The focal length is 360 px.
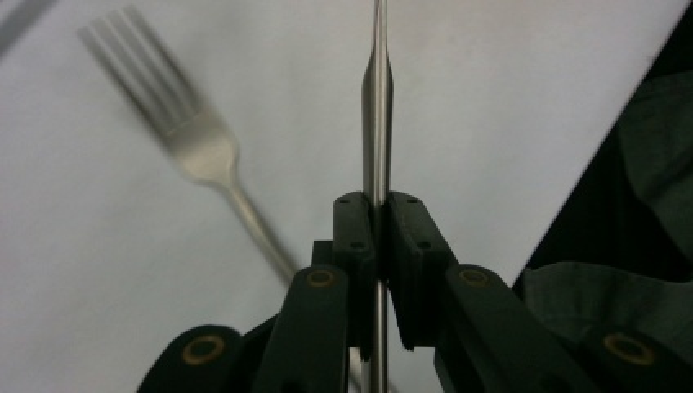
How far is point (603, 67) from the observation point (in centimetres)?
17.3

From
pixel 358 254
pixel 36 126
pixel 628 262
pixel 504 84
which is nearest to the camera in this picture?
pixel 358 254

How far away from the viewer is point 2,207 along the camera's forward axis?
125mm

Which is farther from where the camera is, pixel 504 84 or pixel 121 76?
pixel 504 84

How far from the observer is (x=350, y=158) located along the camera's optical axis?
14.9cm

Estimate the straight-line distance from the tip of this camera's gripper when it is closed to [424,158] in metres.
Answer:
0.054

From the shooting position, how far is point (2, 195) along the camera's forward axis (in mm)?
126

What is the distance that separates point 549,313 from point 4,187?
0.914 ft

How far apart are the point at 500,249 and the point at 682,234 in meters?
0.158

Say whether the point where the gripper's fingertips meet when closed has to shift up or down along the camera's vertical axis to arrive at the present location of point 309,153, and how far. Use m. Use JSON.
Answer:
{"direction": "up", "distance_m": 0.025}

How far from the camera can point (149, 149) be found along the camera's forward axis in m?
0.135

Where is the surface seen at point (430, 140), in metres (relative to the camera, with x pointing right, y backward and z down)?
(0.037, -0.155, -0.025)

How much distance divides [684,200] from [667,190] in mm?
10

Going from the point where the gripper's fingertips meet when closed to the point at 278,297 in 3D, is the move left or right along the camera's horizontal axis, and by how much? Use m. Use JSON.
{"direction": "left", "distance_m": 0.036}

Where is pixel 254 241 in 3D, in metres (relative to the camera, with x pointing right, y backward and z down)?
(-0.036, -0.140, 0.018)

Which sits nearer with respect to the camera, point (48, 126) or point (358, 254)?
point (358, 254)

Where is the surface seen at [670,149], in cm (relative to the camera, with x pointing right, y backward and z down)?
(22.4, -24.3, -3.2)

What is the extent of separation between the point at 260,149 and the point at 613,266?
23.6 cm

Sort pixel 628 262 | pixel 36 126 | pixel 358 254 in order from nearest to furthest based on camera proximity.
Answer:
pixel 358 254 < pixel 36 126 < pixel 628 262

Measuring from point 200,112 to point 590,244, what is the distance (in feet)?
0.803

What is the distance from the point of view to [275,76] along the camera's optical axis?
5.70 inches

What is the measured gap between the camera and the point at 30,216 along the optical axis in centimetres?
12.7

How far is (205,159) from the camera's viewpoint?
13.8cm

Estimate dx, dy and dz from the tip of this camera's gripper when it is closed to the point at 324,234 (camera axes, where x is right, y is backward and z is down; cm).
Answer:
(-1.9, -3.2, 0.8)

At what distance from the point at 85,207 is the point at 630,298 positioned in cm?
28.4

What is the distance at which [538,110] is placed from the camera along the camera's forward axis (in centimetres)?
16.5
